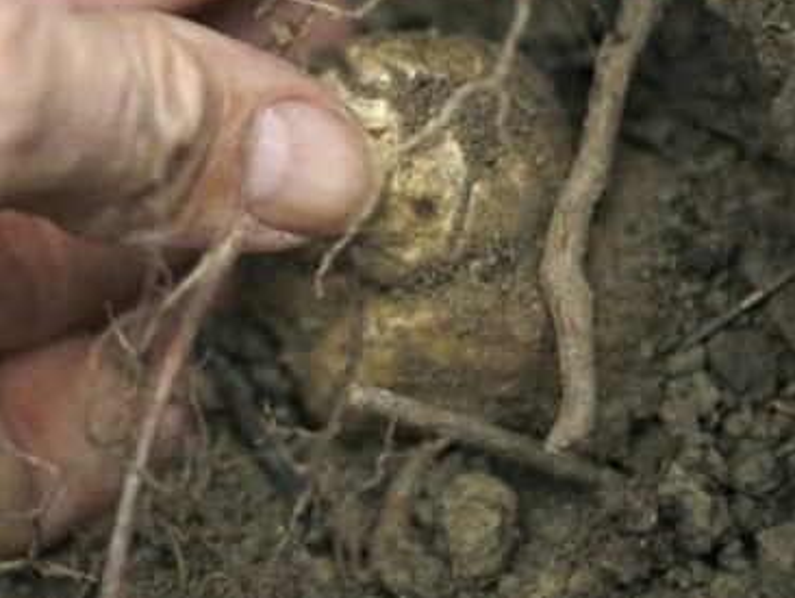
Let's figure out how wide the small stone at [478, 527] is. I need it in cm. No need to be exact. 1 centimetre.
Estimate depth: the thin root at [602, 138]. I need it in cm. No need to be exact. 32 centimetres.
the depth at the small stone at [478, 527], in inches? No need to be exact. 12 inches.
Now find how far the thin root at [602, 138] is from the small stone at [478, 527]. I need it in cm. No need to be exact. 5 centimetres.
